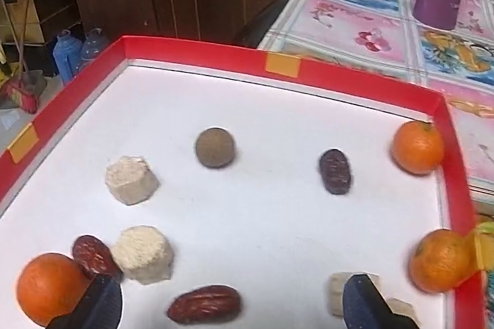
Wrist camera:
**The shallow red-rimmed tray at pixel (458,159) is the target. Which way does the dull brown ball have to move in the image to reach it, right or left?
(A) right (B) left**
(A) right

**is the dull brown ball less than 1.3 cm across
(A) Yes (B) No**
(B) No

